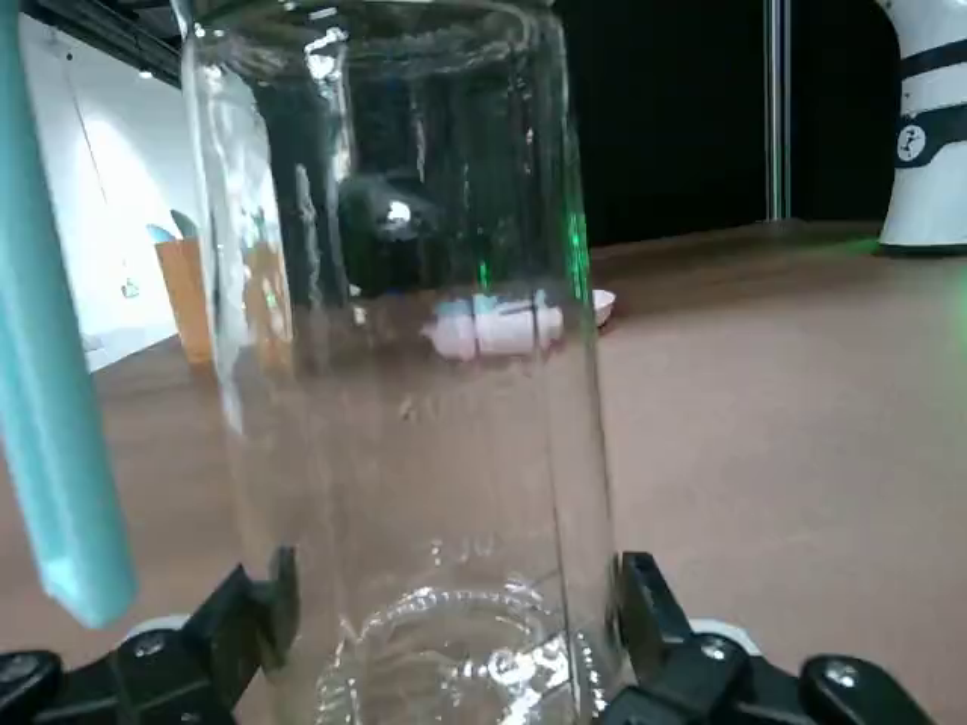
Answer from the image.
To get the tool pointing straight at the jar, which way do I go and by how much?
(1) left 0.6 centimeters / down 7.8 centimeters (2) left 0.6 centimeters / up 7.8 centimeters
2

